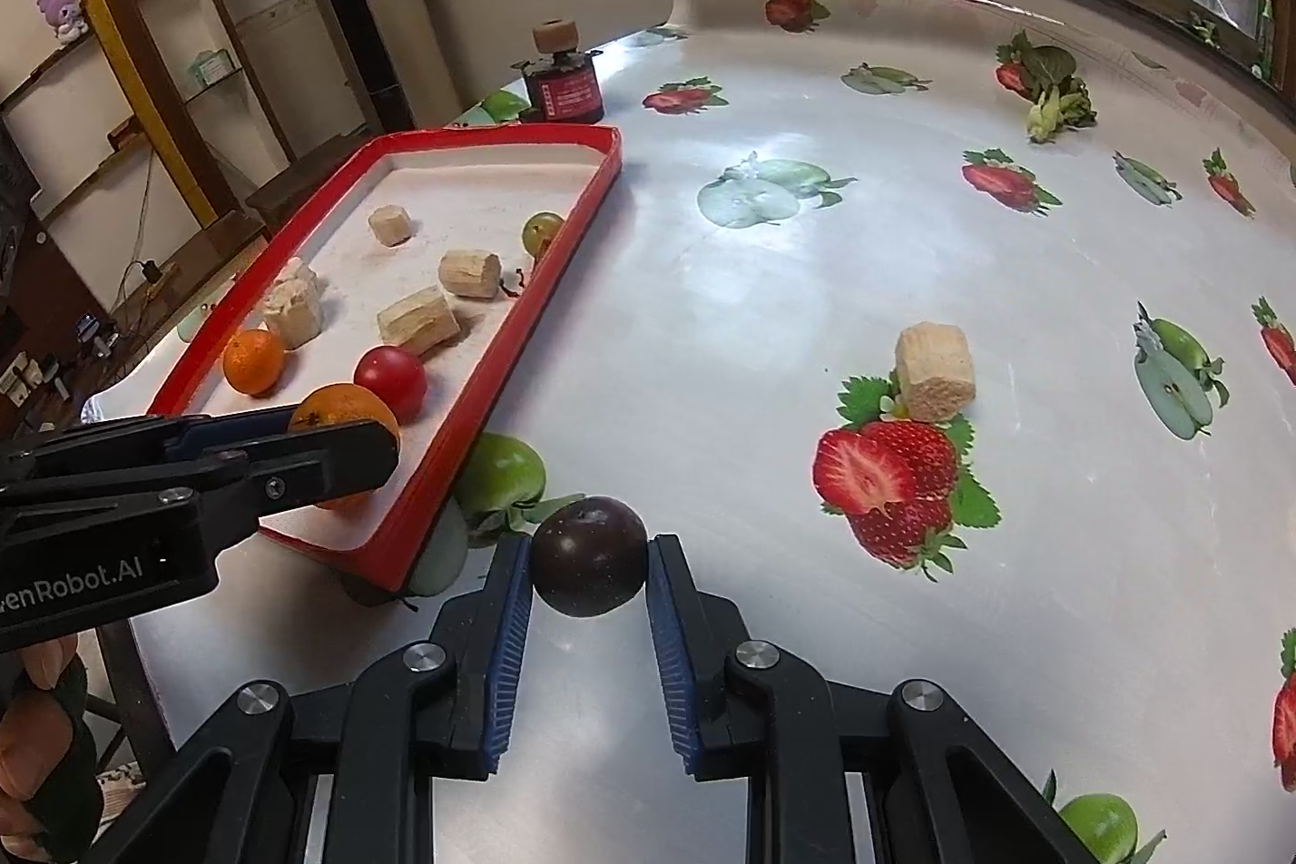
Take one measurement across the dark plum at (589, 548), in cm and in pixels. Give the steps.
Real size ≈ 2.7 cm
Edge pixels: (589, 496), (589, 617)
Size in pixels = 617 - 496 = 121 px
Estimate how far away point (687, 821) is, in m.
0.125
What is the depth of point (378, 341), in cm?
27.6
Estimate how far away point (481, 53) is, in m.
1.773
